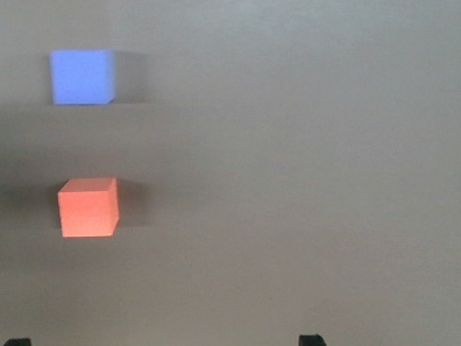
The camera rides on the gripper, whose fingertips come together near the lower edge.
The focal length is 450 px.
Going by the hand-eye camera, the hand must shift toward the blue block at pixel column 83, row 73 up.
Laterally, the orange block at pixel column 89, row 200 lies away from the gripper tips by 11.9 cm to the left.
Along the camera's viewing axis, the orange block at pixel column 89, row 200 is 56.2 cm out.
